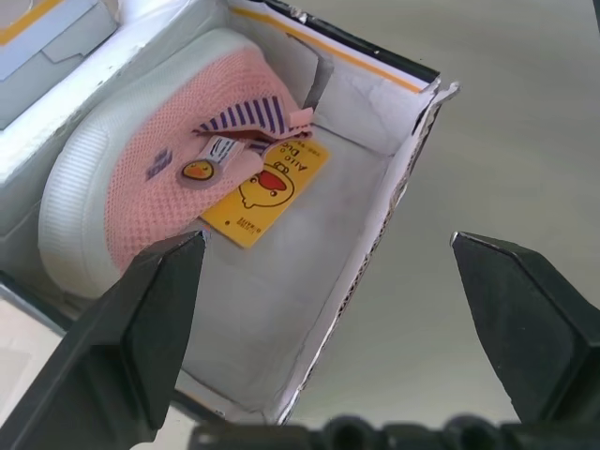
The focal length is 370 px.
I'm trying to figure out if point (182,262) or the yellow duck tag is closer to the camera. Which? point (182,262)
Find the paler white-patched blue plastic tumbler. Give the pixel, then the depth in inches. No paler white-patched blue plastic tumbler visible
